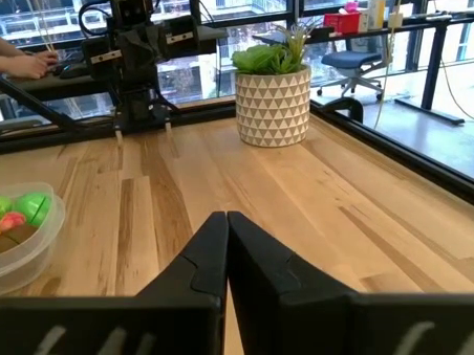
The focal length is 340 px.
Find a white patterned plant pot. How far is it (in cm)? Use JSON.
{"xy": [273, 96], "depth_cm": 56.4}
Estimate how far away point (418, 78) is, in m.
3.674
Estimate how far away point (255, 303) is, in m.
0.072
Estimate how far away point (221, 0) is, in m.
3.591
